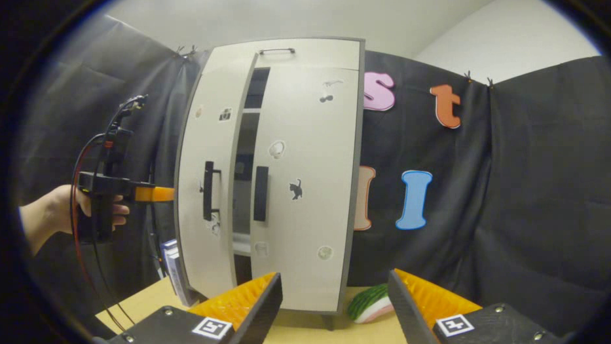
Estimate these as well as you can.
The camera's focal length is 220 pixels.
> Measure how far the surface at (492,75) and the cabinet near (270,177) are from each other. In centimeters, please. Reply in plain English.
About 142.5 cm, straight-line.
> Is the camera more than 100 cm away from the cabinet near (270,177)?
no
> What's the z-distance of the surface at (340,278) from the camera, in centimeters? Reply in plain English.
I'd estimate 47.1 cm.
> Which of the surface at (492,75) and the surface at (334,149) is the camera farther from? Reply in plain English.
The surface at (492,75), by depth.
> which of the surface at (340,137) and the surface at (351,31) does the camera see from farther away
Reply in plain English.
The surface at (351,31) is farther.
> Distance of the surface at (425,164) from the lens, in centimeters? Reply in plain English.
The surface at (425,164) sits about 84.1 cm away.
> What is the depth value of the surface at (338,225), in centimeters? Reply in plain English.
Estimated at 47.6 cm.
